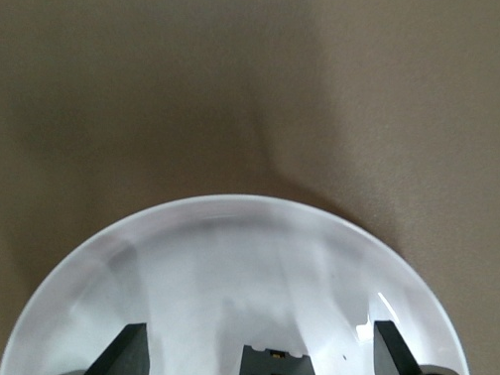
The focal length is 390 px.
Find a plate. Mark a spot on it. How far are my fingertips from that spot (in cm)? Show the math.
Where the fingertips would meet: pixel (260, 328), depth ~ 16.4 cm
Plate: pixel (222, 274), depth ~ 15.2 cm
Forward = object depth - fingertip depth = 15.2 - 16.4 = -1.2 cm
Right of the fingertips ~ -1.4 cm
Down from the fingertips ~ -2.6 cm
Distance = sqrt(forward**2 + right**2 + down**2) = sqrt((-1.2)**2 + (-1.4)**2 + (-2.6)**2) = 3.2 cm
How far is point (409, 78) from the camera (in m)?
0.152
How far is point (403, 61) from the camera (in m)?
0.151
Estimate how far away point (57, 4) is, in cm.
14.6
